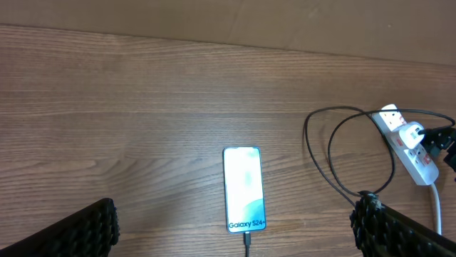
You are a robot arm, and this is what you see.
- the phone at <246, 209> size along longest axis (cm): 16
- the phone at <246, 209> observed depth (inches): 17
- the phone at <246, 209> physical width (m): 0.08
